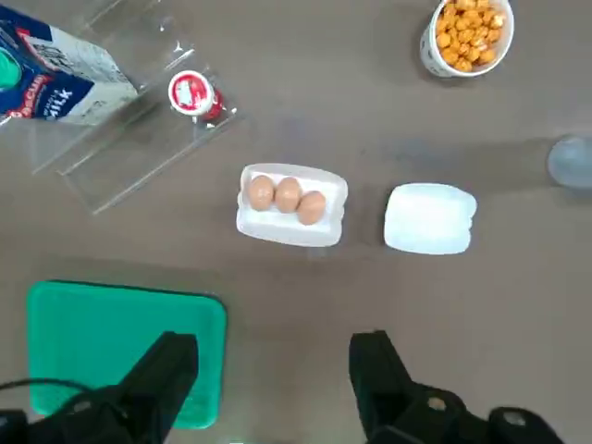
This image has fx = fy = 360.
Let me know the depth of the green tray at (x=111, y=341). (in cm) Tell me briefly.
Roughly 63.7 cm from the viewpoint.
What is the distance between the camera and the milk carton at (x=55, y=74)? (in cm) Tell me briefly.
The depth is 33.2 cm.
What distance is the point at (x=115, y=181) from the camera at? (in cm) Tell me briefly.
Somewhere near 58.6 cm.
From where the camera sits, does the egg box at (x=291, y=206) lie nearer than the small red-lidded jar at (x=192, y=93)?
no
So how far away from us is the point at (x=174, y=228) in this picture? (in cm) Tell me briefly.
Roughly 60.6 cm from the viewpoint.
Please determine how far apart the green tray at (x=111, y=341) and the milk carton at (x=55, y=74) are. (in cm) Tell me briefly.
Just about 47.7 cm.
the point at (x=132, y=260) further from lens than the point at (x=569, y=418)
no
